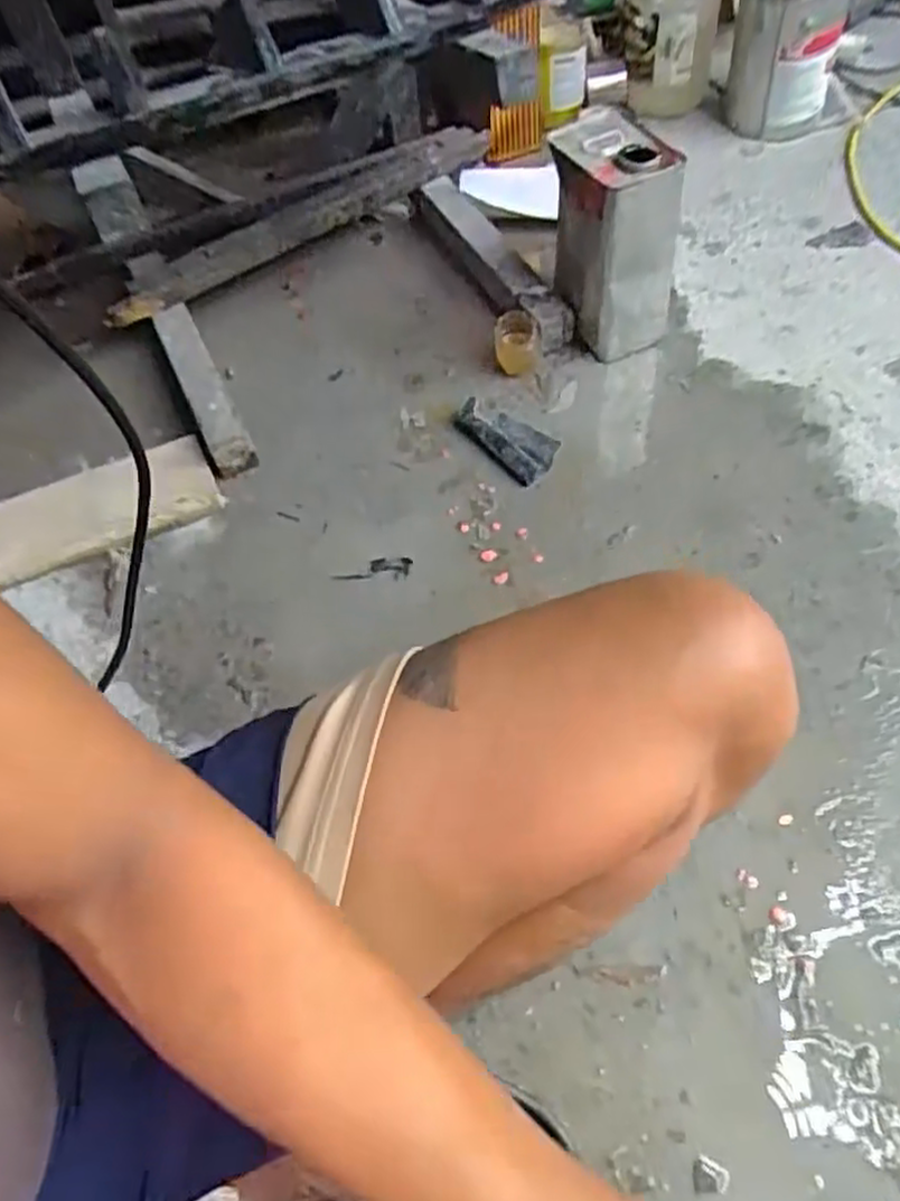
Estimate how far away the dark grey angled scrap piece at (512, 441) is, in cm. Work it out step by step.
Edges: (465, 401), (548, 470)
True size: about 13.3 cm
Apparent size = sqrt((548 - 465)^2 + (470 - 401)^2) = 108 px
Focal length: about 780 px
Distance = focal length * true size / apparent size = 780 * 13.3 / 108 = 96.1 cm
